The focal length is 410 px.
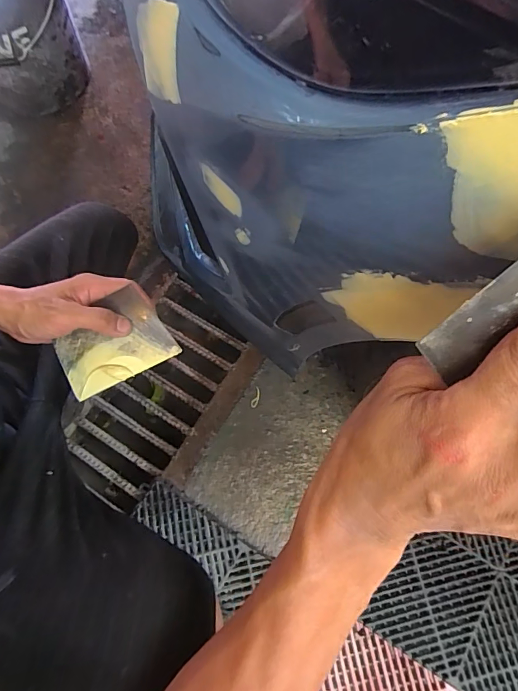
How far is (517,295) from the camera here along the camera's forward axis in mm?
161

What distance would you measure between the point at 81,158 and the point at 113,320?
75.0cm

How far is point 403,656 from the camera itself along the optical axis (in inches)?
26.91

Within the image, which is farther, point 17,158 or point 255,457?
point 17,158

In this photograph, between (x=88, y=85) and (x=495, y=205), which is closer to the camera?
(x=495, y=205)

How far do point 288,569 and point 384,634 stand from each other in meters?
0.622

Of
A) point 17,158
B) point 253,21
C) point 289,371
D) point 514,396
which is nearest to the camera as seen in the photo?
point 514,396

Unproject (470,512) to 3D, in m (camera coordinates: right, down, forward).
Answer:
(0.092, 0.072, 0.180)

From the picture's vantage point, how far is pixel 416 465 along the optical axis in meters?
0.179

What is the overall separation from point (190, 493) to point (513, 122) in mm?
740

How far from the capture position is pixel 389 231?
23.1 centimetres

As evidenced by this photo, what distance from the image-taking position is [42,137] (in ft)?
3.242

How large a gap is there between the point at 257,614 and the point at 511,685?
747 millimetres

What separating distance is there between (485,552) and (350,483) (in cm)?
70.2

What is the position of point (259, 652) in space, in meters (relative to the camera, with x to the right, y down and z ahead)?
(0.000, 0.164, 0.221)

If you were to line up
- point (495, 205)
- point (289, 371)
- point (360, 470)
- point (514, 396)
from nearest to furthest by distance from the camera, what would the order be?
point (514, 396)
point (495, 205)
point (360, 470)
point (289, 371)

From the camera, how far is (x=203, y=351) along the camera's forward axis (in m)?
0.855

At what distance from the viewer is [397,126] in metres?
0.186

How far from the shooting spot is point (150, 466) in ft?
2.594

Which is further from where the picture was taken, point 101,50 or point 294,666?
point 101,50

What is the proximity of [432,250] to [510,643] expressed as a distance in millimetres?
808

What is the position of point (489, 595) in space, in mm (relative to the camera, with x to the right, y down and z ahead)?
(400, 434, 719)

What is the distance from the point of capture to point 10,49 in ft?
2.768
